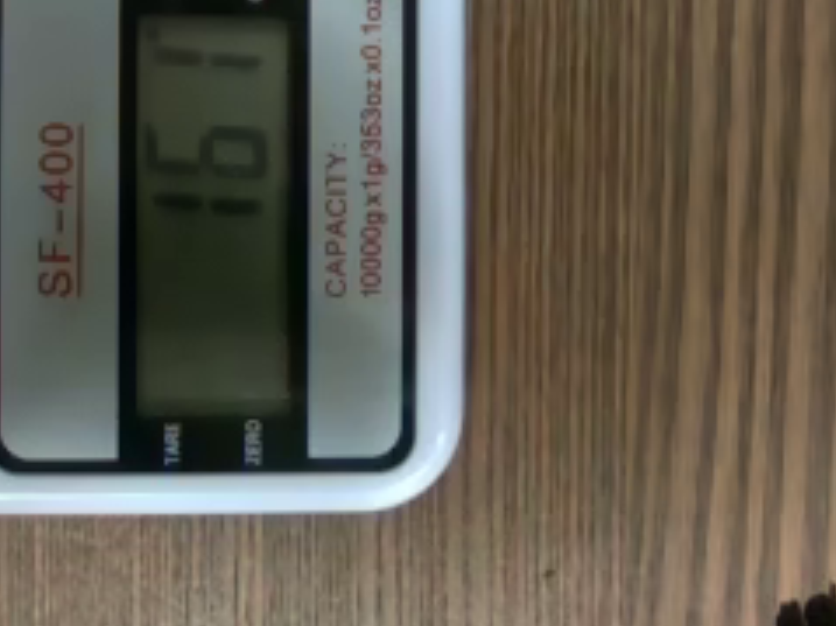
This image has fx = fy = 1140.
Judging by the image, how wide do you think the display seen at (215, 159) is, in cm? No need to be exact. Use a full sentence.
The true width of the display seen at (215, 159) is 2 centimetres.
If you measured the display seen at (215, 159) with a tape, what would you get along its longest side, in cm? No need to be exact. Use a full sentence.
The length of the display seen at (215, 159) is about 5 centimetres.
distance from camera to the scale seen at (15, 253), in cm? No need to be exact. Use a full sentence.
The range from the camera to the scale seen at (15, 253) is 15 centimetres.
